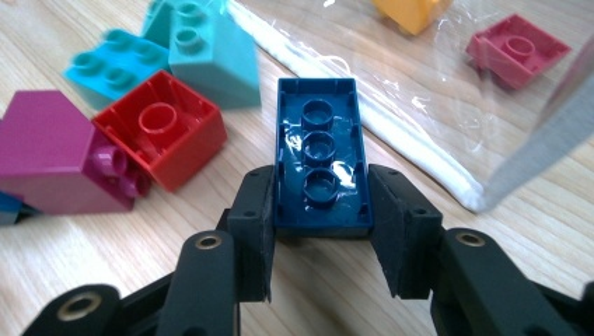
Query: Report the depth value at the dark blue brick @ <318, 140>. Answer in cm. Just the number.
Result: 9.9
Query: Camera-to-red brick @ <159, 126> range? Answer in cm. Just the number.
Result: 11.2
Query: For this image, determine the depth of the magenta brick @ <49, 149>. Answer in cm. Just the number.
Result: 8.7
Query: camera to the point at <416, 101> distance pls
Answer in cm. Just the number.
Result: 14.0
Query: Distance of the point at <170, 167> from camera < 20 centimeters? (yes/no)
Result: Yes
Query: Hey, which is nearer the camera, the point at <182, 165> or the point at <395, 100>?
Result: point at <182, 165>
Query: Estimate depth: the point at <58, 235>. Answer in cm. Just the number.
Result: 10.7
